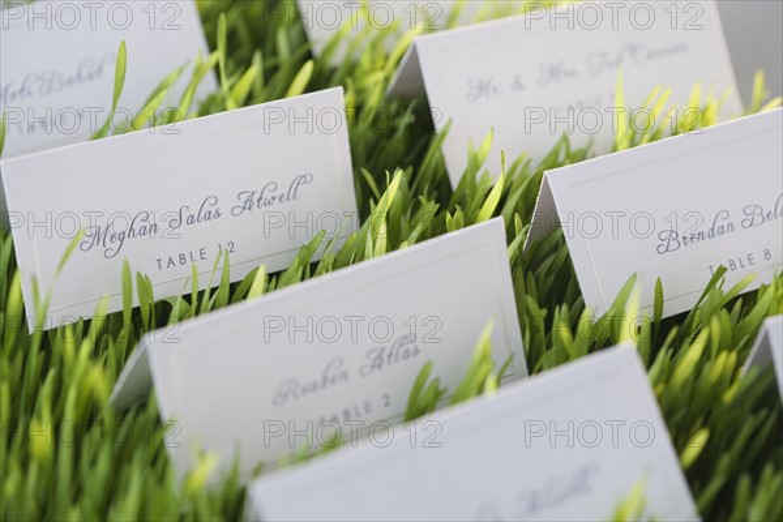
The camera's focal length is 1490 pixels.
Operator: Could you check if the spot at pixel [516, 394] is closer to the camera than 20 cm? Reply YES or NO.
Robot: NO
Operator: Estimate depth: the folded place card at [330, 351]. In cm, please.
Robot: 33.6
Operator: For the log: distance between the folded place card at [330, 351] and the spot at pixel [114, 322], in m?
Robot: 0.063
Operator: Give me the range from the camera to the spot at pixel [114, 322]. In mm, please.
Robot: 366
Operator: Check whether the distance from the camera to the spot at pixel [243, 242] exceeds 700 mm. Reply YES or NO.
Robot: NO
